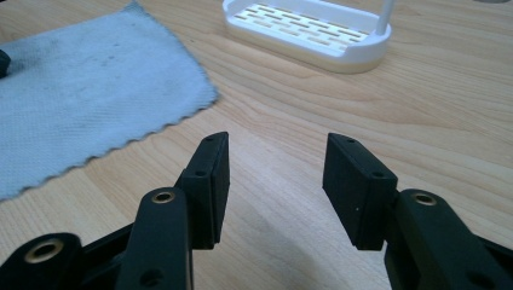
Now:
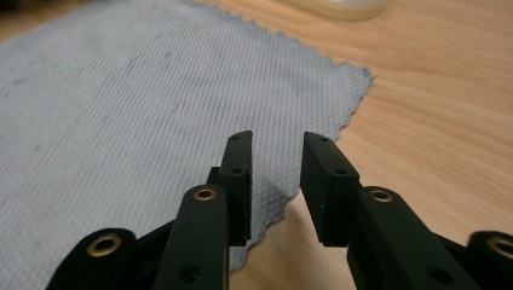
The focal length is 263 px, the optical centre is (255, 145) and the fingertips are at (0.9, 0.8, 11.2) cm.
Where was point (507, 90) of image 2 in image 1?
[509, 141]
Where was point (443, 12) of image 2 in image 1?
[439, 62]
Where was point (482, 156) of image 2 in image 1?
[490, 215]
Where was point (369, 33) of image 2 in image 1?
[369, 85]
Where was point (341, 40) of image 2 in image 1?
[342, 93]
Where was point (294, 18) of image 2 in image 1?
[296, 72]
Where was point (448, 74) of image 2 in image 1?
[449, 126]
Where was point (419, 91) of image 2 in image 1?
[421, 145]
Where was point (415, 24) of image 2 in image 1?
[413, 75]
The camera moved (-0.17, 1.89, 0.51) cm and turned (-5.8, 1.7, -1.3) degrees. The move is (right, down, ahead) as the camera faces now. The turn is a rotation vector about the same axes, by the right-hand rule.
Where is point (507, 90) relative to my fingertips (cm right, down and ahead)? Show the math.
Match in image 1: (509, 141)
Lens distortion: small
Corrected for the turn = (509, 141) rotated by (5.8, -1.7, 1.3) degrees = (496, 120)
Disparity in y = 120 - 90 = 30 px
Pixels from centre = 120 - 145 = -25 px
Depth = (focal length * move down - pixels from centre * move ahead) / disparity = (263 * 1.89 - (-25) * 0.51) / 30 = (497.07 - (-12.75)) / 30 = 509.82 / 30 = 17.0 cm
Right of the camera = (x - centre x) * depth / focal length = (507 - 255) * 17.0 / 263 = 16.3 cm
Down from the camera = (y - centre y) * depth / focal length = (90 - 145) * 17.0 / 263 = -3.6 cm
Offset = (right, down, depth) - fingertips = (16.3, -3.6, 17.0) - (0.9, 0.8, 11.2) = (15.4, -4.4, 5.8) cm
Is that point where the fingertips would close? no
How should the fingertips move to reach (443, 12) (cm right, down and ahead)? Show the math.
Match in image 1: (439, 62)
Lens distortion: small
Corrected for the turn = (439, 62) rotated by (5.8, -1.7, 1.3) degrees = (436, 38)
Disparity in y = 38 - 12 = 26 px
Pixels from centre = 38 - 145 = -107 px
Depth = (focal length * move down - pixels from centre * move ahead) / disparity = (263 * 1.89 - (-107) * 0.51) / 26 = (497.07 - (-54.57)) / 26 = 551.64 / 26 = 21.2 cm
Right of the camera: about 15.3 cm
Down from the camera: about -10.9 cm
Offset = (right, down, depth) - fingertips = (15.3, -10.9, 21.2) - (0.9, 0.8, 11.2) = (14.4, -11.7, 10.0) cm
Is that point where the fingertips would close? no
